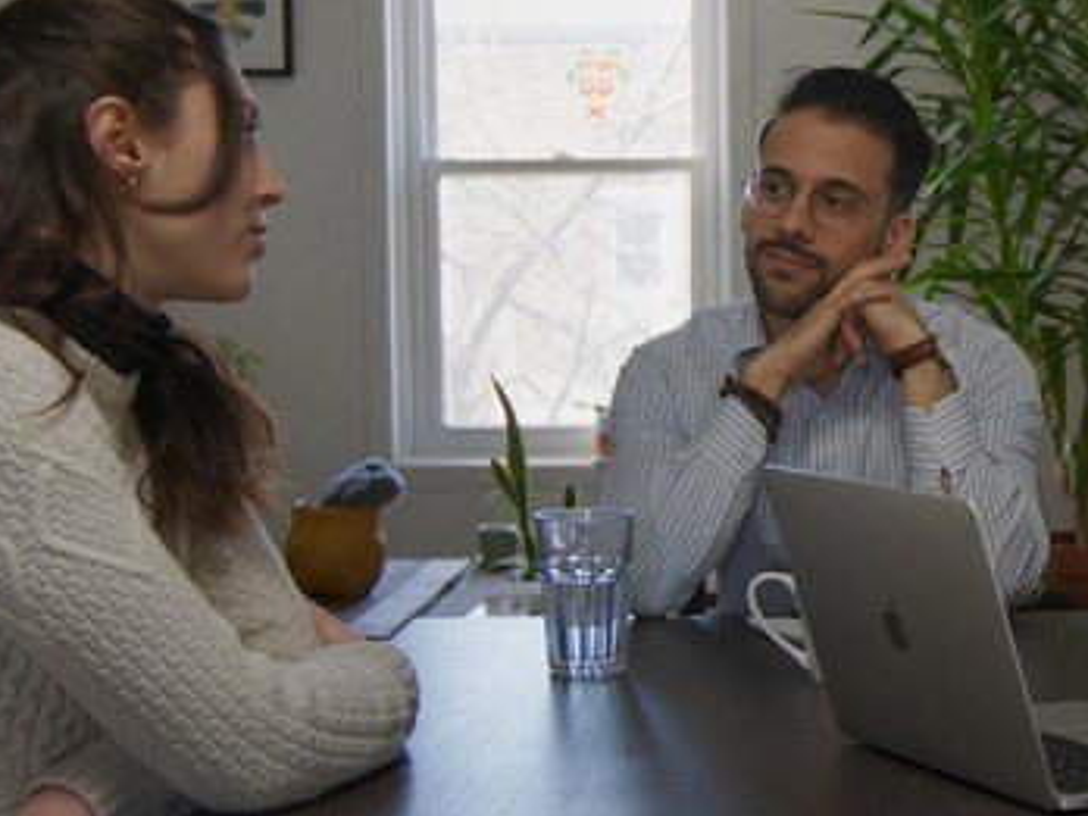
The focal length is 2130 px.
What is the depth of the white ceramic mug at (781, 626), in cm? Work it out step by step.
Endpoints: (780, 571), (813, 680)
Real span ≈ 9.7 cm
Span in the image = √((813 − 780)² + (680 − 571)²) = 114 px
Distance = focal length × real span ÷ span in the image = 2130 × 9.7 ÷ 114 = 181.2 cm
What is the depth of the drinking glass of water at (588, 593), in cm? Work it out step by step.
Endpoints: (582, 507), (582, 680)
Real span ≈ 14.3 cm
Span in the image = 680 − 507 = 173 px
Distance = focal length × real span ÷ span in the image = 2130 × 14.3 ÷ 173 = 176.1 cm
